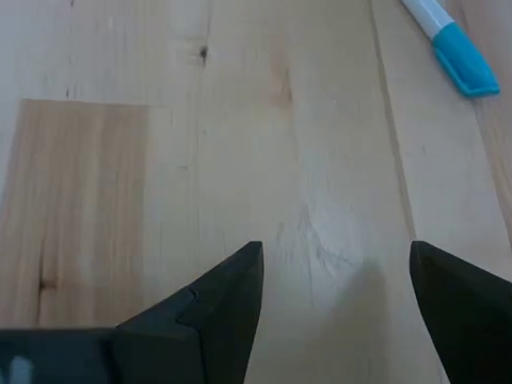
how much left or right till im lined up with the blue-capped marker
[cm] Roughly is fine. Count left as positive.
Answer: -6
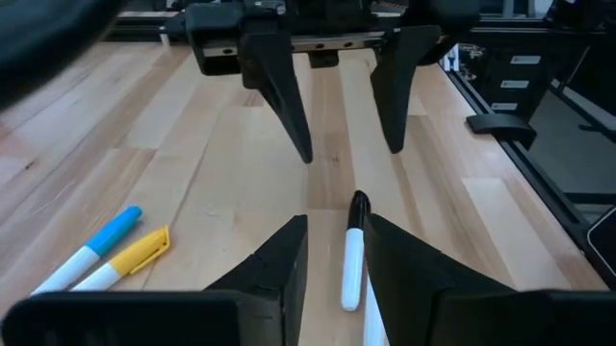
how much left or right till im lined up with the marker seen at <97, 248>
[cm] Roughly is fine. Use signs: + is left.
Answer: 14
